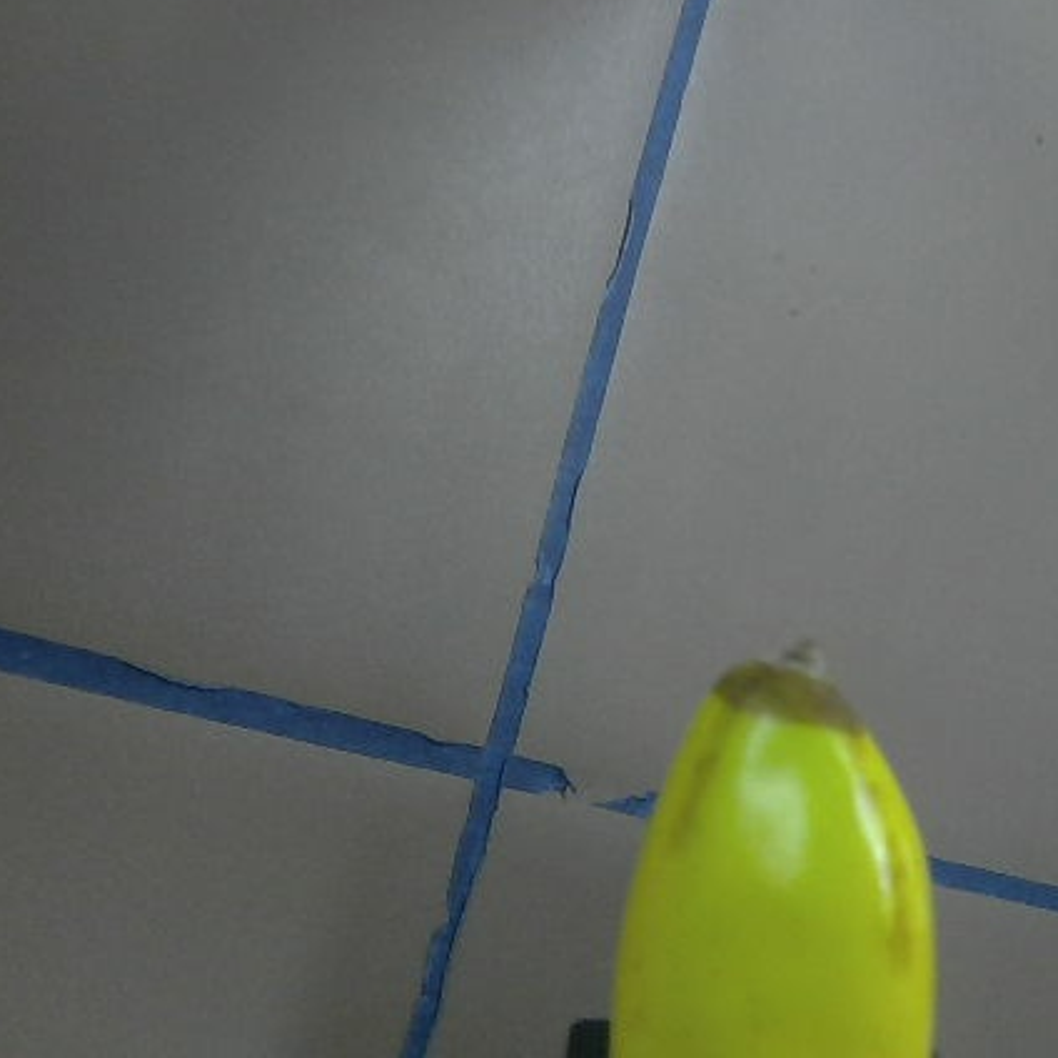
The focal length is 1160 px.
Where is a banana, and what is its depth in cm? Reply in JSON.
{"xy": [779, 902], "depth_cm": 13.8}
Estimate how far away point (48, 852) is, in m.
0.29
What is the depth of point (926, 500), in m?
0.47
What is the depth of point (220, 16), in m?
0.33
